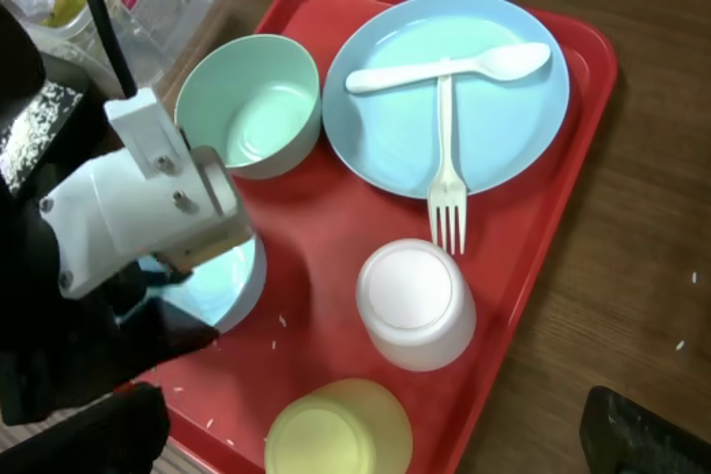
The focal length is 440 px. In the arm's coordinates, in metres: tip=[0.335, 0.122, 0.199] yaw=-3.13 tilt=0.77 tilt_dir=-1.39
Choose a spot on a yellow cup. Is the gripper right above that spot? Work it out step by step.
Yellow cup: at (337, 436)
Where the gripper would land: (423, 398)
Gap right in the image: about -0.037 m
Gap up in the image: about -0.017 m
Image right, in the arm's axes = (cos(yaw), sin(yaw)) = (cos(-3.13), sin(-3.13)) = (-1.000, -0.012)
Image up, in the arm's axes = (-sin(yaw), cos(yaw)) = (0.012, -1.000)
Move = gap right * image right + gap up * image up = -0.037 * (-1.000, -0.012) + (-0.017) * (0.012, -1.000) = (0.037, 0.017) m
Target = tip + move = (0.335, 0.122) + (0.037, 0.017) = (0.372, 0.139) m
Length of the move = sqrt(0.037^2 + 0.017^2) = 0.041 m
Lined up (within 0.02 m)? 0.041 >= 0.02, so no
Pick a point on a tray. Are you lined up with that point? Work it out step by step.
Tray: at (527, 225)
Where the gripper would land: (423, 398)
Gap right in the image: about 0.077 m
Gap up in the image: about 0.116 m
Image right, in the arm's axes = (cos(yaw), sin(yaw)) = (cos(-3.13), sin(-3.13)) = (-1.000, -0.012)
Image up, in the arm's axes = (-sin(yaw), cos(yaw)) = (0.012, -1.000)
Move = gap right * image right + gap up * image up = 0.077 * (-1.000, -0.012) + 0.116 * (0.012, -1.000) = (-0.076, -0.117) m
Target = tip + move = (0.335, 0.122) + (-0.076, -0.117) = (0.259, 0.005) m
Length of the move = sqrt((-0.076)^2 + (-0.117)^2) = 0.140 m
Lined up (within 0.02 m)? 0.140 >= 0.02, so no
